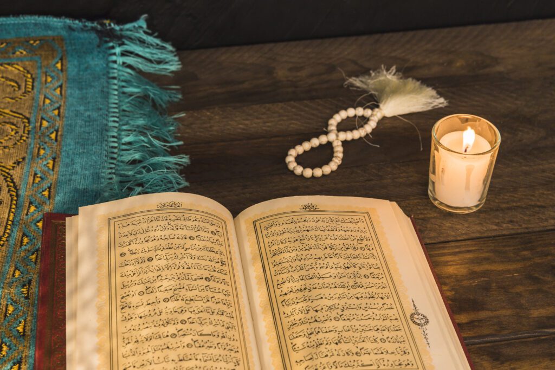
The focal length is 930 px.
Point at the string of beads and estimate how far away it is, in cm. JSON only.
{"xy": [334, 141], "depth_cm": 77.0}
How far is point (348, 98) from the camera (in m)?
0.815
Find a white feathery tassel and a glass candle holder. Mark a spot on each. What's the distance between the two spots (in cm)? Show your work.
White feathery tassel: at (397, 92), depth ≈ 80.2 cm
Glass candle holder: at (462, 162), depth ≈ 67.9 cm
Difference across the image ≈ 7.1 cm
Depth difference = 80.2 − 67.9 = 12.3 cm
Straight-line distance = √(difference across the image² + depth difference²) = √(7.1² + 12.3²) = 14.2 cm
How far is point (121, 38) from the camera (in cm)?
84.7
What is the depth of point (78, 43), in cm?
84.6
